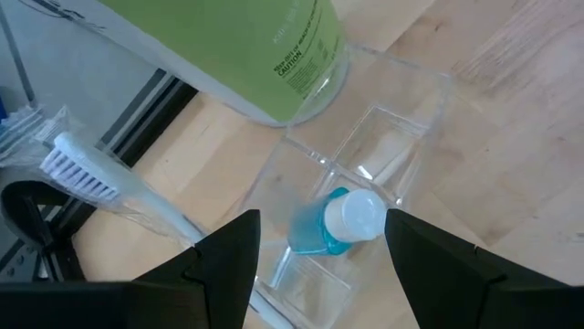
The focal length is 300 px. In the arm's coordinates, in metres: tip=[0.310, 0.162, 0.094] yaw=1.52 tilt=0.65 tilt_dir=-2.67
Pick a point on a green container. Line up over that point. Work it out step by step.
Green container: at (236, 50)
Spot straight below the gripper: (332, 220)
Gap right in the image ≈ -0.039 m
Gap up in the image ≈ 0.078 m
Image right, in the arm's axes = (cos(yaw), sin(yaw)) = (cos(1.52), sin(1.52)) = (0.051, 0.999)
Image up, in the arm's axes = (-sin(yaw), cos(yaw)) = (-0.999, 0.051)
Move = gap right × image right + gap up × image up = -0.039 × (0.051, 0.999) + 0.078 × (-0.999, 0.051) = (-0.080, -0.035) m
New position = tip + move = (0.310, 0.162) + (-0.080, -0.035) = (0.230, 0.127) m
Length of the move = √((-0.080)² + (-0.035)²) = 0.087 m
Lined up already (within 0.02 m)? 0.087 ≥ 0.02, so no
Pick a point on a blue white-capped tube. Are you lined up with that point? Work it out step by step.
Blue white-capped tube: at (342, 224)
Spot straight below the gripper: (332, 220)
Gap right in the image ≈ 0.005 m
Gap up in the image ≈ -0.001 m
Image right, in the arm's axes = (cos(yaw), sin(yaw)) = (cos(1.52), sin(1.52)) = (0.051, 0.999)
Image up, in the arm's axes = (-sin(yaw), cos(yaw)) = (-0.999, 0.051)
Move = gap right × image right + gap up × image up = 0.005 × (0.051, 0.999) + (-0.001) × (-0.999, 0.051) = (0.001, 0.005) m
New position = tip + move = (0.310, 0.162) + (0.001, 0.005) = (0.311, 0.167) m
Length of the move = √(0.001² + 0.005²) = 0.005 m
Lined up (within 0.02 m)? 0.005 < 0.02, so yes
